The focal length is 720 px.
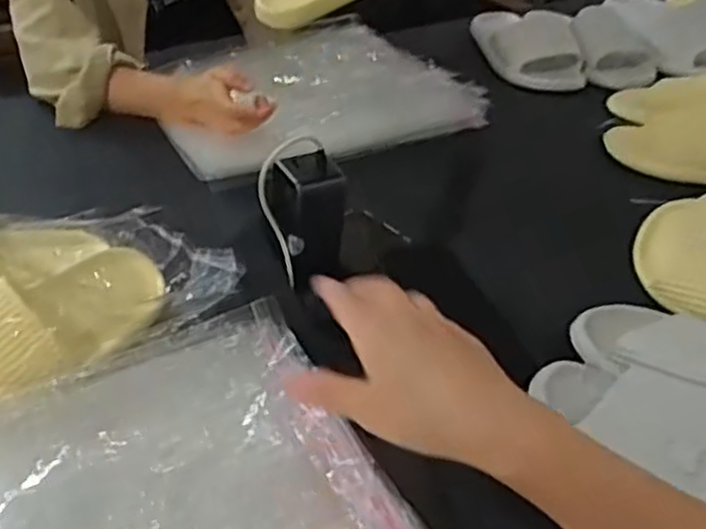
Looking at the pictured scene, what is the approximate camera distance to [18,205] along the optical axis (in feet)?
2.94

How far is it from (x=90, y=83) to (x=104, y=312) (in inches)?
18.06

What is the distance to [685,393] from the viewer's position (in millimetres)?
573

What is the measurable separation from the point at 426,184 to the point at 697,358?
0.36 metres

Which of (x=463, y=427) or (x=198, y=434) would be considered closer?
(x=463, y=427)

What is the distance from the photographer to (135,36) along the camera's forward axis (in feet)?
3.83

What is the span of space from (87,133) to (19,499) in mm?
664

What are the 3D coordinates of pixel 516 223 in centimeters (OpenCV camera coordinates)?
(16.7, -4.4, 82.2)

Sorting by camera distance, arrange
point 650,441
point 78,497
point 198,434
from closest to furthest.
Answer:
point 78,497, point 198,434, point 650,441

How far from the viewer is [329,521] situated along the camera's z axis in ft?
1.52

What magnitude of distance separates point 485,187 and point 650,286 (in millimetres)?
205

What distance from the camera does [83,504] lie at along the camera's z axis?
1.382 feet

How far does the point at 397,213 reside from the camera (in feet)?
2.81

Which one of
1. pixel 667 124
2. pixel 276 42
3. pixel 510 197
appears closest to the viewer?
pixel 510 197

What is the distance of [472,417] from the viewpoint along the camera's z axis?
34.5 cm

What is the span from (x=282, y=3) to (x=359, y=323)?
54.2 cm

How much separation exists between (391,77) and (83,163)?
1.518 feet

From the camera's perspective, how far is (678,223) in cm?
72.1

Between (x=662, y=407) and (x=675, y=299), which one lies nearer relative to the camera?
(x=662, y=407)

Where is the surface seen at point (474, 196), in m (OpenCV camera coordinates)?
(0.126, -0.075, 0.836)

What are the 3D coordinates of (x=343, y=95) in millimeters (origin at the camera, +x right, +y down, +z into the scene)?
(-21, -248, 1077)

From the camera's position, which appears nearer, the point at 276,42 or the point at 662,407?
the point at 662,407

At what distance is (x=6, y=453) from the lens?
1.391 feet
